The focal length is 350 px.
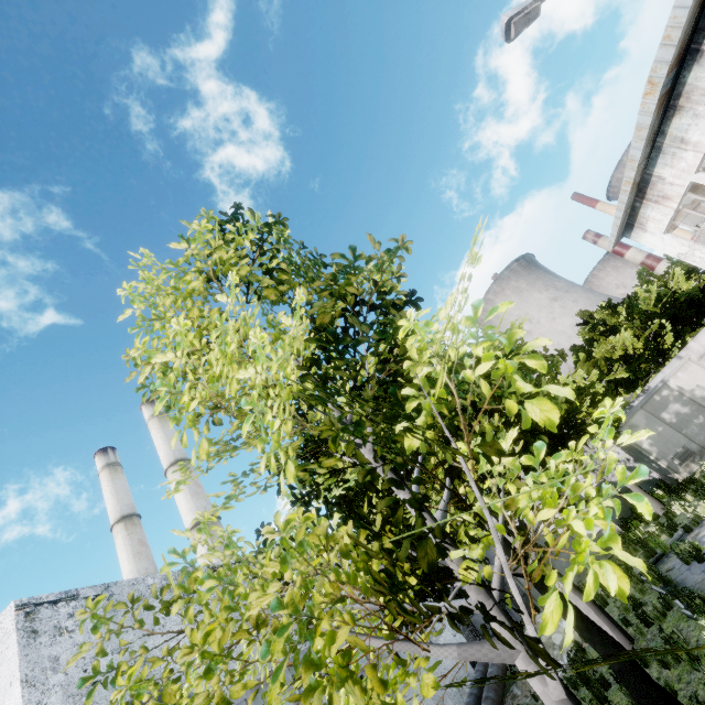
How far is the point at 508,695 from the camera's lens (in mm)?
13477

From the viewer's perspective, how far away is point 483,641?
2.93 meters

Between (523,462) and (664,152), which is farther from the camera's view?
(664,152)

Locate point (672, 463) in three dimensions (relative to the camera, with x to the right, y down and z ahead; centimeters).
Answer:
(1529, 529, 1684)

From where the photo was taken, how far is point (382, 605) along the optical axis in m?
3.00

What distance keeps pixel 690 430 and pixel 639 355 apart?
6.87 meters

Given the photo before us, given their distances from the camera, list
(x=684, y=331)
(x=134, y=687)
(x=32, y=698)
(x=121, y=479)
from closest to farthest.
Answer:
(x=134, y=687)
(x=32, y=698)
(x=684, y=331)
(x=121, y=479)

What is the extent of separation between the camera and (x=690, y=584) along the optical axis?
9539 millimetres

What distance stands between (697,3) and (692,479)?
17543mm

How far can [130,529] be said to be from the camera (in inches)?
1212

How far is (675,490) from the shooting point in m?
15.3

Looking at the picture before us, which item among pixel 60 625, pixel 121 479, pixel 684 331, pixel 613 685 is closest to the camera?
pixel 60 625

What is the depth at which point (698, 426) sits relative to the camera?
16.9 meters

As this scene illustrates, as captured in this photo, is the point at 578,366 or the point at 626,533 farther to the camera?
the point at 578,366

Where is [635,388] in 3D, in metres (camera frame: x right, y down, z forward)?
(19.11, 2.42, 23.84)

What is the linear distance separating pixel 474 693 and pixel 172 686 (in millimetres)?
13847

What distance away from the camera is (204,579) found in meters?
2.96

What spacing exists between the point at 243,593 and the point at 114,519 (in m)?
37.1

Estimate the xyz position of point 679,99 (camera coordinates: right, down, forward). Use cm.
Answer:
(1278, -989, 1379)

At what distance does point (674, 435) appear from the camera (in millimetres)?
17188

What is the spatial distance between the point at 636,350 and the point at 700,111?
1501 centimetres

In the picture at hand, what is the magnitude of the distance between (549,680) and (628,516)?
23.0 meters

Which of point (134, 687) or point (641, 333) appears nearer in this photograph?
point (134, 687)
